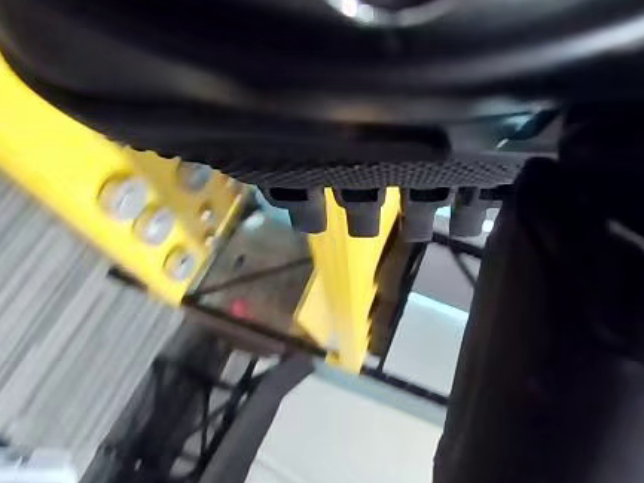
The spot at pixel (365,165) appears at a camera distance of 0.08 m.
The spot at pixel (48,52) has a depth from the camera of 0.05 m.
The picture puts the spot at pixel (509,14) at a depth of 0.04 m.
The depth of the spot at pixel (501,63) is 0.04 m.
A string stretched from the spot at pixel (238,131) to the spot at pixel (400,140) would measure 0.02 m.
